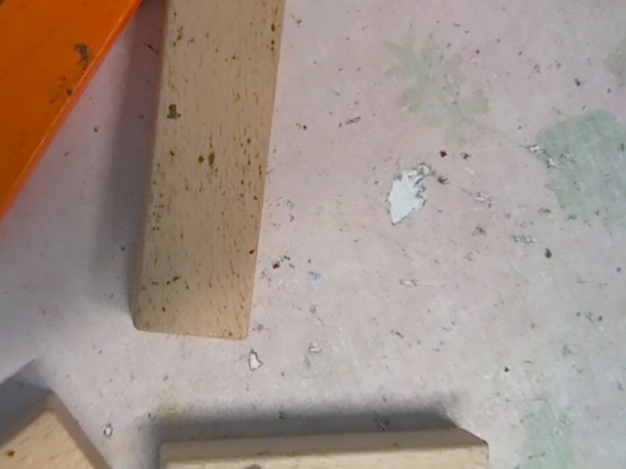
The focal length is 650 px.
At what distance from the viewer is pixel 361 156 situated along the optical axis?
0.603 feet

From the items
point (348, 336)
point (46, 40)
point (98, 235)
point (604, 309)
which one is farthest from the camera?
point (604, 309)

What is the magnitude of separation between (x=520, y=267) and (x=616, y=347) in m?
0.041

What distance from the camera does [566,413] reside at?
21.1 cm

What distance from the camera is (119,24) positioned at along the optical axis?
14.8cm

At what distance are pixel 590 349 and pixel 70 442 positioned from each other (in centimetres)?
15.2

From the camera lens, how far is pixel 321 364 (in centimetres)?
18.6

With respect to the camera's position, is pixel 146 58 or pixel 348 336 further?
pixel 348 336

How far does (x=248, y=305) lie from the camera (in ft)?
0.536

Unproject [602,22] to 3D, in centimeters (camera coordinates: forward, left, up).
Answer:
(20.3, -8.1, 5.7)

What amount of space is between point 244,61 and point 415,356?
0.302 feet

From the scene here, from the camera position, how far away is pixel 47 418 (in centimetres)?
15.0

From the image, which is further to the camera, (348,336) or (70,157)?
(348,336)

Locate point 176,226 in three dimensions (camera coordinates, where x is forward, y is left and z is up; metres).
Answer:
(0.156, 0.034, 0.002)

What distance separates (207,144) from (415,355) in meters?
0.084

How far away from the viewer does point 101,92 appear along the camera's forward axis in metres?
0.161

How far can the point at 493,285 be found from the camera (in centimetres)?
20.0

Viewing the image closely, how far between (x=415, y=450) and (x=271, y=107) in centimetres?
9.3

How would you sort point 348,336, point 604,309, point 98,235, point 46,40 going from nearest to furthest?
point 46,40, point 98,235, point 348,336, point 604,309

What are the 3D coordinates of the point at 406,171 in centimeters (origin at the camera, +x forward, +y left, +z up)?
(18.8, -2.4, 1.6)

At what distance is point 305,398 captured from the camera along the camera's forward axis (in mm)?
185

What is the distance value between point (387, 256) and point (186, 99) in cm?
7.1

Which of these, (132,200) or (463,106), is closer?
(132,200)
